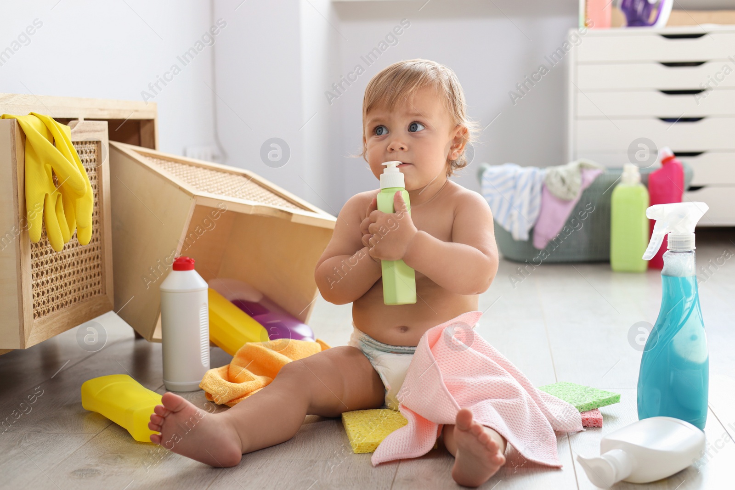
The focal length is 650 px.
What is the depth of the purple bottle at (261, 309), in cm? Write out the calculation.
Edges: (214, 279), (303, 340)
Real span ≈ 21.6 cm
Apparent span = √((303 − 214)² + (340 − 279)²) = 108 px
Distance from the camera = focal length × real span ÷ apparent span = 650 × 21.6 ÷ 108 = 130.0 cm
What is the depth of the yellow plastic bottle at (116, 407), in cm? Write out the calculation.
Edges: (81, 385), (159, 433)
Real span ≈ 12.4 cm
Apparent span = √((159 − 81)² + (433 − 385)²) = 92 px
Distance from the camera = focal length × real span ÷ apparent span = 650 × 12.4 ÷ 92 = 87.6 cm
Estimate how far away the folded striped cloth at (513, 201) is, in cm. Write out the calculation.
Edges: (515, 164), (515, 240)
Real span ≈ 24.6 cm
Apparent span = 240 − 164 = 76 px
Distance from the camera = focal length × real span ÷ apparent span = 650 × 24.6 ÷ 76 = 210.4 cm
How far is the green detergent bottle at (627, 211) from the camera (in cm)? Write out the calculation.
Edges: (630, 163), (628, 272)
Real span ≈ 33.1 cm
Apparent span = √((630 − 628)² + (272 − 163)²) = 109 px
Distance from the camera = focal length × real span ÷ apparent span = 650 × 33.1 ÷ 109 = 197.4 cm
